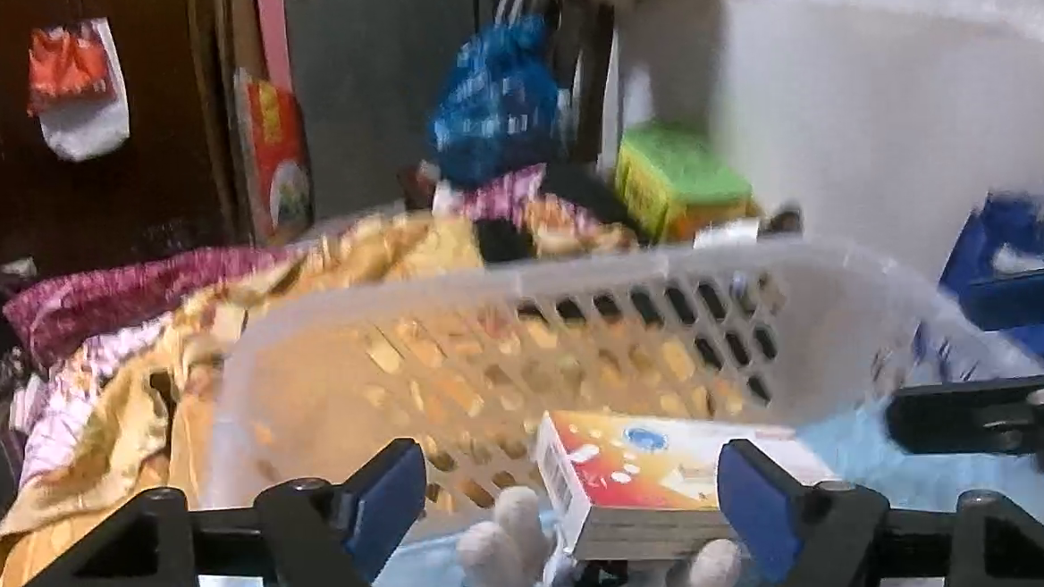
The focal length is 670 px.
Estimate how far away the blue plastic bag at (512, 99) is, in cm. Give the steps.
Actual size ≈ 29.6 cm
Edges: (433, 115), (558, 90)
Apparent size = sqrt((558 - 433)^2 + (115 - 90)^2) = 127 px
Depth = focal length * actual size / apparent size = 670 * 29.6 / 127 = 156.2 cm
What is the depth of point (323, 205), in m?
2.44
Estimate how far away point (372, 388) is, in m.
0.25
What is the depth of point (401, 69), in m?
2.39
